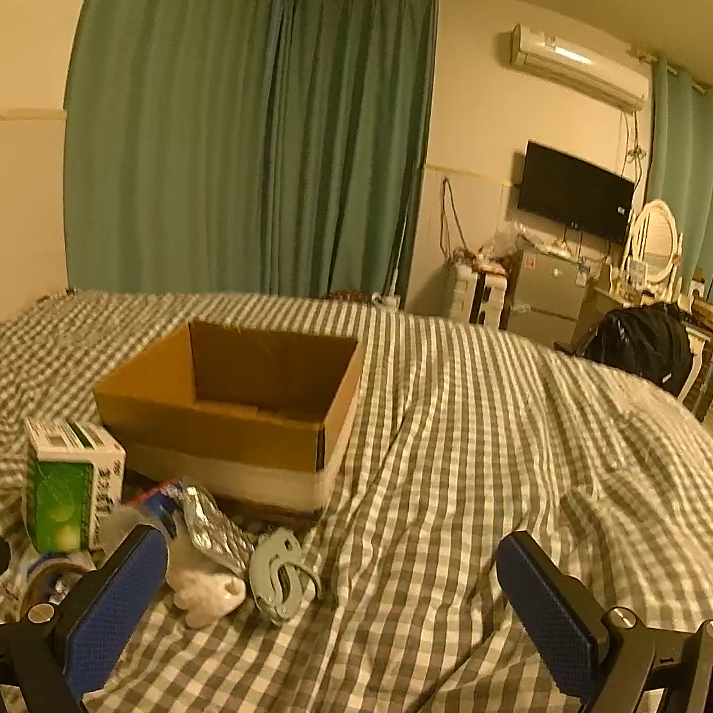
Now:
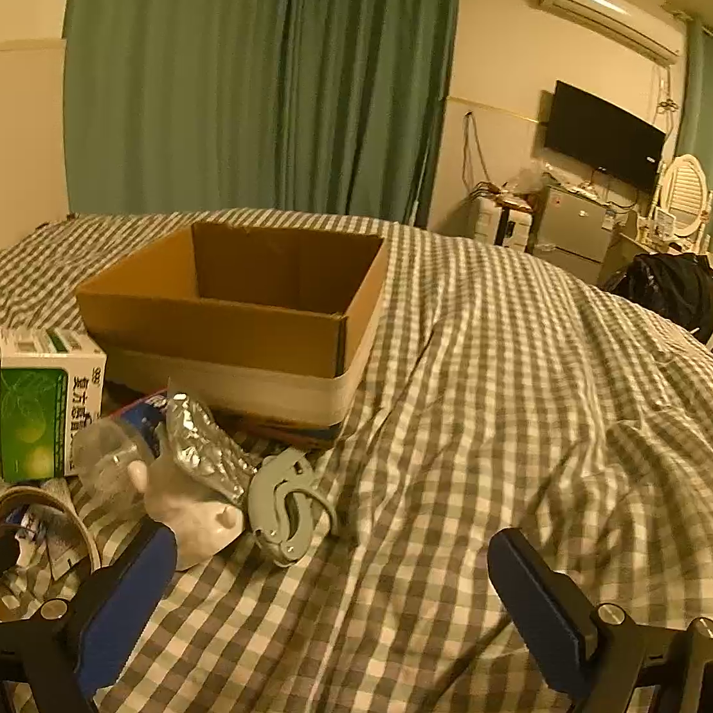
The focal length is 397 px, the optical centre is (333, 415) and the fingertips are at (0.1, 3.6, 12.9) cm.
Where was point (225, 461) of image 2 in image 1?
[230, 542]
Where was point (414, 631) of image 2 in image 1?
[385, 672]
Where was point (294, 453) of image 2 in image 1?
[284, 532]
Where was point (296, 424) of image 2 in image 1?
[285, 508]
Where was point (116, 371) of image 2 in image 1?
[131, 462]
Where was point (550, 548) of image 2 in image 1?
[499, 605]
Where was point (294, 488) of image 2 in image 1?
[286, 562]
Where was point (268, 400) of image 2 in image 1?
[261, 490]
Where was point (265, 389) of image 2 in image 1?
[259, 481]
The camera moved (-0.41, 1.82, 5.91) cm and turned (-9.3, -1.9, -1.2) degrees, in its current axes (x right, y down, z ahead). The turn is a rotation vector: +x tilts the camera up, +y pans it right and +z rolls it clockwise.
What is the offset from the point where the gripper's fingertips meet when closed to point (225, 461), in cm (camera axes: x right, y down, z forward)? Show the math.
In image 1: (230, 542)
Lens distortion: too large to triangulate
Estimated depth ≈ 21.9 cm
Right of the camera ≈ -6.1 cm
Down from the camera ≈ 2.7 cm
From the fingertips = (right, down, depth) - fingertips = (-6.1, 2.7, 21.9) - (0.1, 3.6, 12.9) = (-6.2, -0.9, 9.0) cm
Between the fingers? no
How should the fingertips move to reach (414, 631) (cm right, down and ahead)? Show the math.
In image 1: (385, 672)
Lens distortion: too large to triangulate
Estimated depth ≈ 18.8 cm
Right of the camera ≈ 4.3 cm
Down from the camera ≈ 11.6 cm
From the fingertips = (right, down, depth) - fingertips = (4.3, 11.6, 18.8) - (0.1, 3.6, 12.9) = (4.2, 8.0, 5.9) cm
Between the fingers? no
